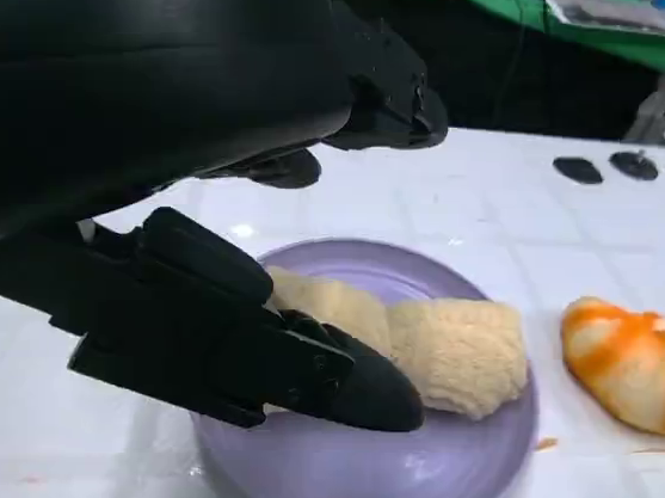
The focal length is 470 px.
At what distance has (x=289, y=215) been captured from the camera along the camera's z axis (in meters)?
0.41

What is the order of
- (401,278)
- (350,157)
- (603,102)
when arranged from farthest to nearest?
(603,102)
(350,157)
(401,278)

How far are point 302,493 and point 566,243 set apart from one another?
0.32 m

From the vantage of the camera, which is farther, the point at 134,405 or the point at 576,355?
the point at 576,355

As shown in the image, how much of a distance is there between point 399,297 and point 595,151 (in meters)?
0.40

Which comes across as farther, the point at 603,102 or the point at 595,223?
the point at 603,102

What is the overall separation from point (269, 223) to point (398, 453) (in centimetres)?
21.3

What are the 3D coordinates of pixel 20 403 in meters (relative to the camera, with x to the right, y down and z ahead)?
(-0.163, 0.081, 0.255)

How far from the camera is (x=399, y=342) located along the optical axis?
0.25m

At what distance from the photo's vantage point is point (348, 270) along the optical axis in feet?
1.10

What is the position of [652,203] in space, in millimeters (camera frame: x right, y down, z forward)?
(348, -50, 488)

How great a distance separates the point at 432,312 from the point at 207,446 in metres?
0.13

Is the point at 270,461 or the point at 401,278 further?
the point at 401,278

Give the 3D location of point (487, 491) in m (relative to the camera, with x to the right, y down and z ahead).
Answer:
(0.074, 0.117, 0.221)

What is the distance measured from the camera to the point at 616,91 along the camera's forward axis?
748mm

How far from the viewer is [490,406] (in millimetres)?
250

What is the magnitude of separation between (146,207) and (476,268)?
27.4cm

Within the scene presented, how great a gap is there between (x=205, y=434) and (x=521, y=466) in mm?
154

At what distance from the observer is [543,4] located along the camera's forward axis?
72.7 centimetres

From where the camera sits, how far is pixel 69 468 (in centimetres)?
23.2

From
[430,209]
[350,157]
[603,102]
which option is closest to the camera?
[430,209]

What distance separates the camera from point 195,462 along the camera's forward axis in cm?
23.9

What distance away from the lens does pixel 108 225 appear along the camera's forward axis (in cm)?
36.8
